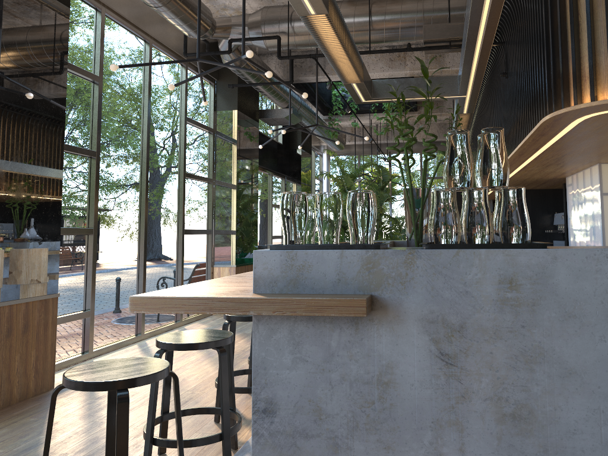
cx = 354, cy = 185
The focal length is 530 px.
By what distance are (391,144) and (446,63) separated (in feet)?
24.9

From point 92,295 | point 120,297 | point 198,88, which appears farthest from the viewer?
point 198,88

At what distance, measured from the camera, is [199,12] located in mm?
4883

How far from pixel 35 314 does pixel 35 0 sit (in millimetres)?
2536

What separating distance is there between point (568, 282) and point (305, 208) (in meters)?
0.92

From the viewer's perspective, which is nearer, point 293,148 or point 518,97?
point 518,97

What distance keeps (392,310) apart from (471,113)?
10.7 ft

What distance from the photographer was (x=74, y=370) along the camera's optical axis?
2.20 metres

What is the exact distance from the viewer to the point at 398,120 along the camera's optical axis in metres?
3.99

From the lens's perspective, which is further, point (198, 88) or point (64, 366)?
point (198, 88)

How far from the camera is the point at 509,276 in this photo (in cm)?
172

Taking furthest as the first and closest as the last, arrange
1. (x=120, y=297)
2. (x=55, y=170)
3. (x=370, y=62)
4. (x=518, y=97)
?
(x=370, y=62) > (x=120, y=297) > (x=518, y=97) > (x=55, y=170)

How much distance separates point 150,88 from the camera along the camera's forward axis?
668 centimetres

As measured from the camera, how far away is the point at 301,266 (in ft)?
6.02

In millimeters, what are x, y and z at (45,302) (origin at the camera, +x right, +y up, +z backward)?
(-2524, -954, -4311)

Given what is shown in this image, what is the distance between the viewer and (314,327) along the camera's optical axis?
1.81 m

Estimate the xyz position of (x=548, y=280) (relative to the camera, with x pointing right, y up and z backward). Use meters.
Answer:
(0.63, -0.31, -1.70)

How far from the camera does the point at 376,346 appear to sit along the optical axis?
1.77 meters

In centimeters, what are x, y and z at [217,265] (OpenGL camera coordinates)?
(-217, -126, -837)

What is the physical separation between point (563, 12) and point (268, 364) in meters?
3.00

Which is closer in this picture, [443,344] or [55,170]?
[443,344]

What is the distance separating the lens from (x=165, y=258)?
7057mm

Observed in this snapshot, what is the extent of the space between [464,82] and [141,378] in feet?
9.00
